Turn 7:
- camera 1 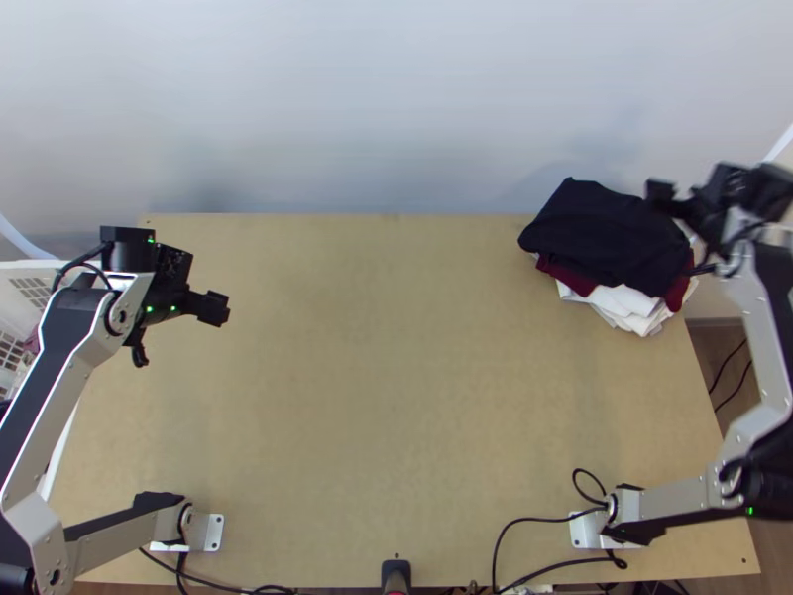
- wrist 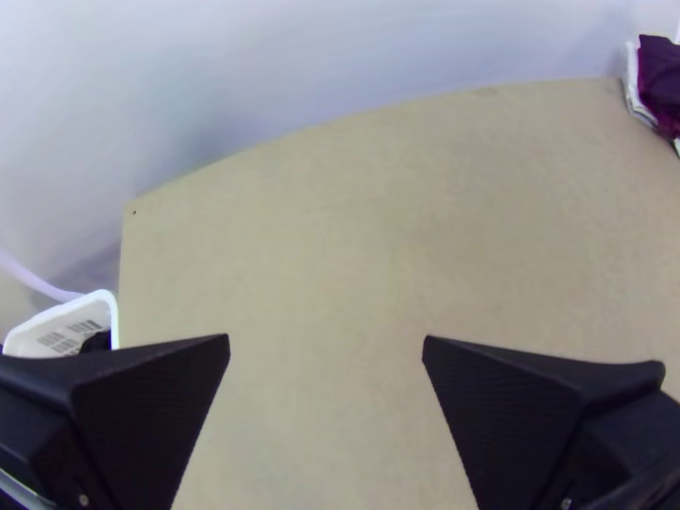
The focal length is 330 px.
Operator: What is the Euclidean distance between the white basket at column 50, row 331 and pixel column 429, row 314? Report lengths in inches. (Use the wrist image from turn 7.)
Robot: 24.7 inches
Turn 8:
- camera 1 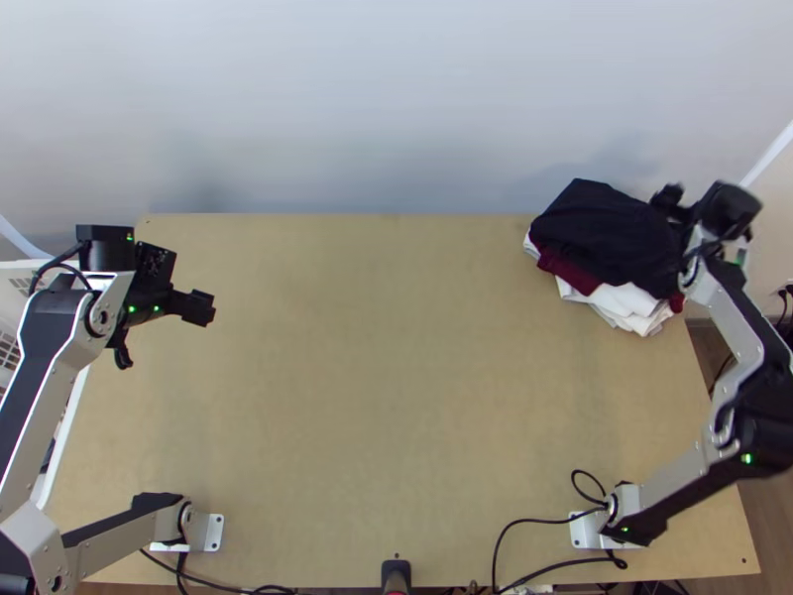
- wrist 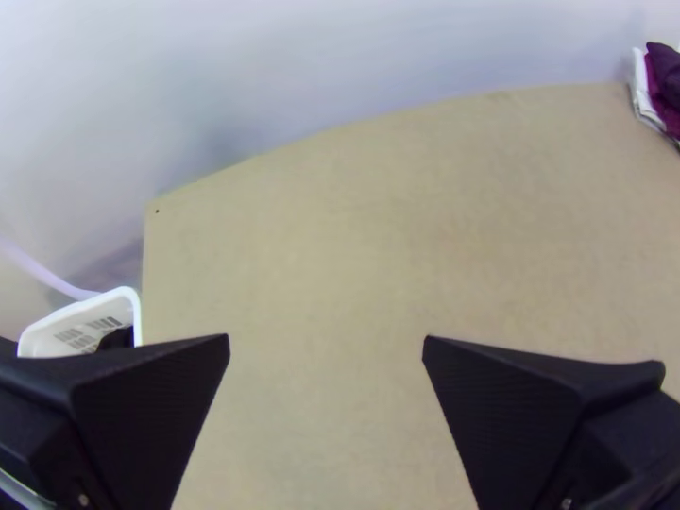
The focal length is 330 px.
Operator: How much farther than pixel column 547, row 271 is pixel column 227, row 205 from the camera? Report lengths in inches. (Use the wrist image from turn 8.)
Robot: 4.5 inches
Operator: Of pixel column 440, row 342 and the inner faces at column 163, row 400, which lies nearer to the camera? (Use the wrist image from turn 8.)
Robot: The inner faces at column 163, row 400
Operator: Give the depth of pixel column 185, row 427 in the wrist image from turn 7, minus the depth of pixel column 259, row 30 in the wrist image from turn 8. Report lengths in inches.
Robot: -11.0 inches
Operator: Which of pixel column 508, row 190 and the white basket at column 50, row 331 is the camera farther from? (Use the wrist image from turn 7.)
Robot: The white basket at column 50, row 331
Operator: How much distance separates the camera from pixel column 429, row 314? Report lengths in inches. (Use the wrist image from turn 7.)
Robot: 12.0 inches
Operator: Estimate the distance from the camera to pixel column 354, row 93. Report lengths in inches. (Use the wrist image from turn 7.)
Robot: 19.1 inches
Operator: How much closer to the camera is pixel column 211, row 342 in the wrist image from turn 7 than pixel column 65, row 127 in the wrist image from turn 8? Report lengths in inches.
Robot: 9.5 inches
